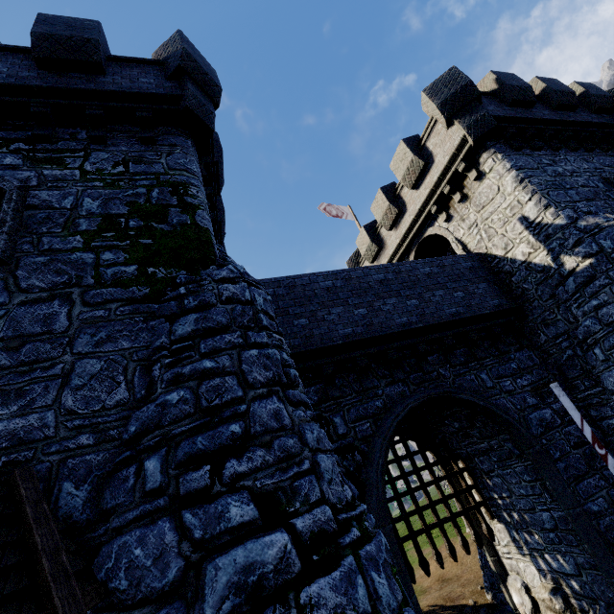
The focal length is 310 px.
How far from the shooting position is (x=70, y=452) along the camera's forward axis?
12.0 ft

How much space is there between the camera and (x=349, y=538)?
3.42m

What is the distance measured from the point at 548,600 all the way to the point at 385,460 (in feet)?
21.6

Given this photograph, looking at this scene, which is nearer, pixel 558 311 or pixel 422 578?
pixel 558 311

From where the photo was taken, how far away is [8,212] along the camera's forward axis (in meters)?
5.21

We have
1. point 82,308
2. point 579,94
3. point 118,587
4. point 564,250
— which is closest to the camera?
point 118,587

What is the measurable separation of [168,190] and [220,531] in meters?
6.09

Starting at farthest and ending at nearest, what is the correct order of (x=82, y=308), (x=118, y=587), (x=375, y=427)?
(x=375, y=427) > (x=82, y=308) > (x=118, y=587)

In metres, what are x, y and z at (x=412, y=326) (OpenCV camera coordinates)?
(3.13, 0.59, 9.13)

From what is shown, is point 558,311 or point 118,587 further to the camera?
point 558,311

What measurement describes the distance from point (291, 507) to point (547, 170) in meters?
13.0

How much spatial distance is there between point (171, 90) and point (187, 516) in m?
9.10

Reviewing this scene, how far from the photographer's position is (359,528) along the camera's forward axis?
3.71m

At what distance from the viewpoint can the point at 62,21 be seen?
7496mm

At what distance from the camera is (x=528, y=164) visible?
1045 centimetres

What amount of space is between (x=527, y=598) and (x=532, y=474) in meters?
4.01

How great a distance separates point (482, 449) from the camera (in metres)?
9.83

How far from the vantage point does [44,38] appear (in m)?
7.01

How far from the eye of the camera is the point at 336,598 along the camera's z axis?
292 centimetres

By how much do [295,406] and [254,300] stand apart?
6.34ft

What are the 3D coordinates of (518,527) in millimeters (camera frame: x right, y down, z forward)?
(6336, 6595, 9195)

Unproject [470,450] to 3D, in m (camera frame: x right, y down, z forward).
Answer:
(5.47, 4.80, 10.27)

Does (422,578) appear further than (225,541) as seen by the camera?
Yes
